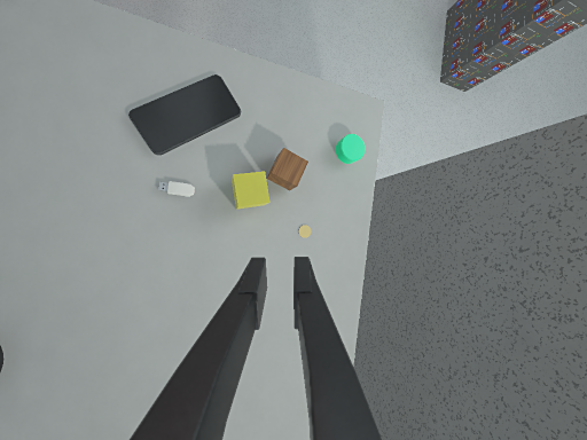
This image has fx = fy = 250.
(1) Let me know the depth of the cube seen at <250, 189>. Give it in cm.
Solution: 34.9 cm
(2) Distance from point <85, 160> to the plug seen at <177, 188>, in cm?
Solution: 12.0 cm
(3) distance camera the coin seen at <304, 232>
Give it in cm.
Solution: 41.5 cm
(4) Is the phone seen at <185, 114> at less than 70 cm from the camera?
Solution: yes
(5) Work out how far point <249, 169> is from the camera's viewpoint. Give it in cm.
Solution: 39.5 cm
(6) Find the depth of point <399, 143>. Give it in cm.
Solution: 151.3 cm
